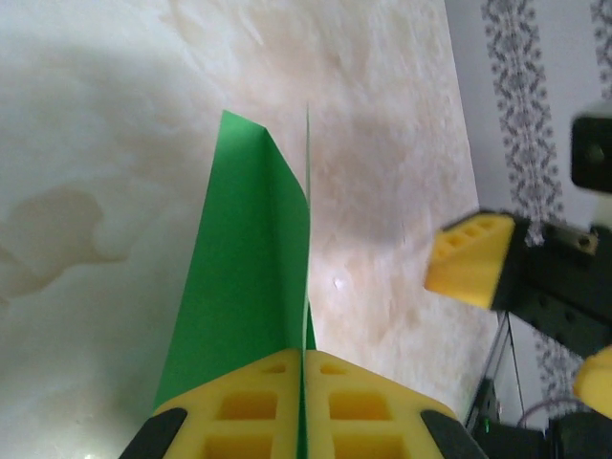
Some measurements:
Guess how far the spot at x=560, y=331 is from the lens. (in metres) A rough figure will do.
It's about 0.21 metres away.
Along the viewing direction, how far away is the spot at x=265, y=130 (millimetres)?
The spot at x=265, y=130 sits about 188 millimetres away.
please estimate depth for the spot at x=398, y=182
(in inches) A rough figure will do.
Maybe 13 inches.
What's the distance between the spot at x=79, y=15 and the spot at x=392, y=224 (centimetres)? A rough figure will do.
The distance is about 25 centimetres.
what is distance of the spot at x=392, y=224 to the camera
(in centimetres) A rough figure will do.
It's 31 centimetres away.
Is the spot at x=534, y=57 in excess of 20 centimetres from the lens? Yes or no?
Yes.
